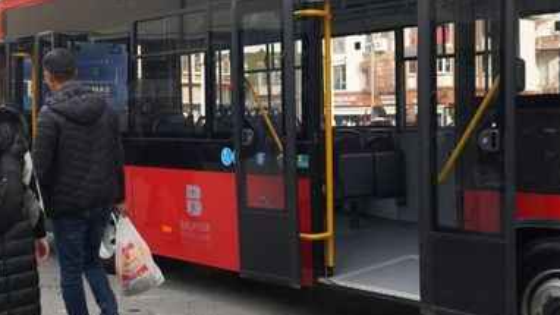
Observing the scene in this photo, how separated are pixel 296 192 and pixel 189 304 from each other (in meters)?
1.74

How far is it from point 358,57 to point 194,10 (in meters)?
1.49

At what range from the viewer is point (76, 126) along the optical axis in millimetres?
5295

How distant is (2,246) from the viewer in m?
4.60

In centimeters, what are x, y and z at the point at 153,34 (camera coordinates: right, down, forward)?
(-117, -114, 820)

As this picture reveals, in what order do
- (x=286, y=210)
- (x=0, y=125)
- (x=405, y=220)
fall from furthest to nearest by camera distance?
(x=405, y=220), (x=286, y=210), (x=0, y=125)

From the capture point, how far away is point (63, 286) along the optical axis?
543 cm

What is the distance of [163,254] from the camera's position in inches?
323

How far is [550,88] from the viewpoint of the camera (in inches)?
192

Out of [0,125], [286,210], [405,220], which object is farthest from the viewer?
[405,220]

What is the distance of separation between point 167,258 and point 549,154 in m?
4.66

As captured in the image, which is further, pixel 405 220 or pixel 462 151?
pixel 405 220

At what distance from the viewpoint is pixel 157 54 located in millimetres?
8127

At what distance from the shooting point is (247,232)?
6895 mm

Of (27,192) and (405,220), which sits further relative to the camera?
(405,220)

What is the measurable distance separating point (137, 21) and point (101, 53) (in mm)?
719

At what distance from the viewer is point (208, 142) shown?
747 cm

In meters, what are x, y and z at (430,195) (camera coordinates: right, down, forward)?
(0.92, 0.23, 5.36)

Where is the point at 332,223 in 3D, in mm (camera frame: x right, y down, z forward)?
(382, 482, 6426)

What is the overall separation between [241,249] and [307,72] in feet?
5.07

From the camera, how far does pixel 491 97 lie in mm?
4997

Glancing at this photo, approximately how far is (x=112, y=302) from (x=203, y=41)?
2709mm
